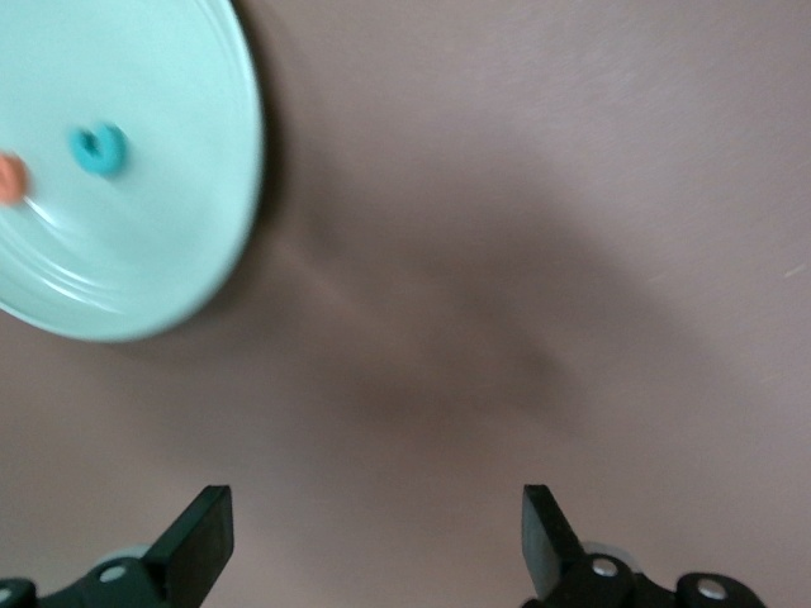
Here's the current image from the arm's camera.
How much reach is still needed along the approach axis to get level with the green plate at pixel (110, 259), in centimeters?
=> 8.5 cm
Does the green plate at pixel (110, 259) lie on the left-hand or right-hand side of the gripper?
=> left
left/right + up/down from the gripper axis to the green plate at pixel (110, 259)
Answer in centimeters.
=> 13.8 cm to the left / 8.0 cm up
